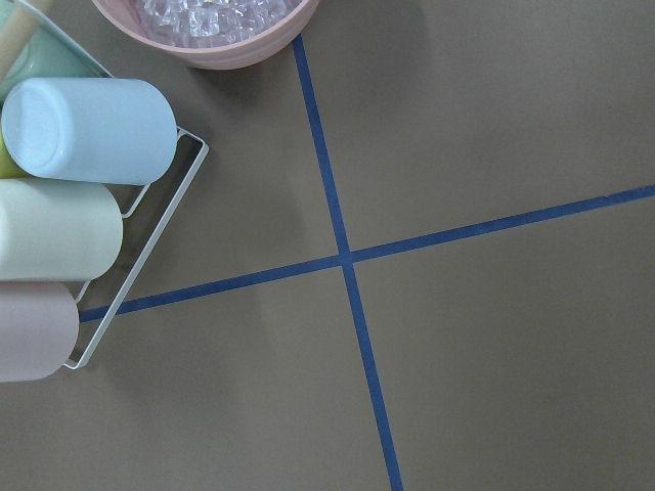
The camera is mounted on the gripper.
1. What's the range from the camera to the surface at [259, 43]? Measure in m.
Its depth is about 0.35 metres.
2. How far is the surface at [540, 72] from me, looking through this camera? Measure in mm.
Roughly 425 millimetres.
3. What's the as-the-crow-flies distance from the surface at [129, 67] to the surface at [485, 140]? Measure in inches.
The distance is about 13 inches.
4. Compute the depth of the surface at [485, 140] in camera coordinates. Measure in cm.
Around 42 centimetres.
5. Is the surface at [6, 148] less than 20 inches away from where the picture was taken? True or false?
True.
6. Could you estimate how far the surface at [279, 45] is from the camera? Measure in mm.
I'd estimate 387 millimetres.
